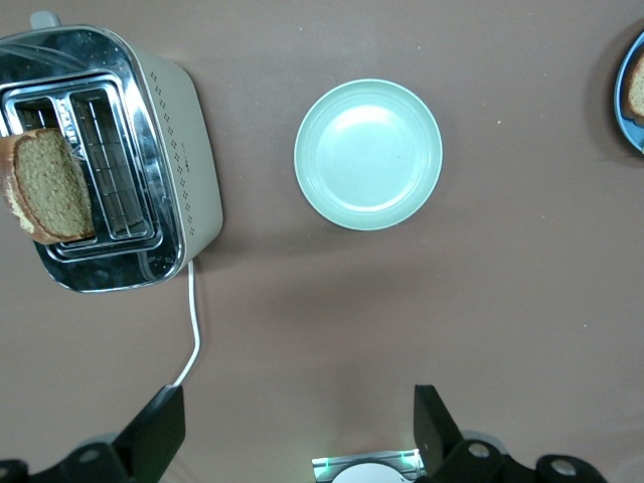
the toaster near (x=186, y=172) distance from viewpoint (cm) = 42.4
range the point at (x=163, y=320) to the mint-green plate near (x=368, y=153) (cm) = 40.4
distance from camera to the point at (x=547, y=59) (cm) = 51.2
the point at (x=74, y=453) camera range (cm) = 10.3
camera-nearest of the point at (x=280, y=42) and the point at (x=163, y=320) = point at (x=280, y=42)
viewer distance to the mint-green plate near (x=368, y=153) (cm) = 53.8
line length the toaster near (x=186, y=172) to the point at (x=517, y=293) (cm) = 50.5
spatial distance the point at (x=297, y=46) to the point at (x=18, y=263) (cm) = 52.1
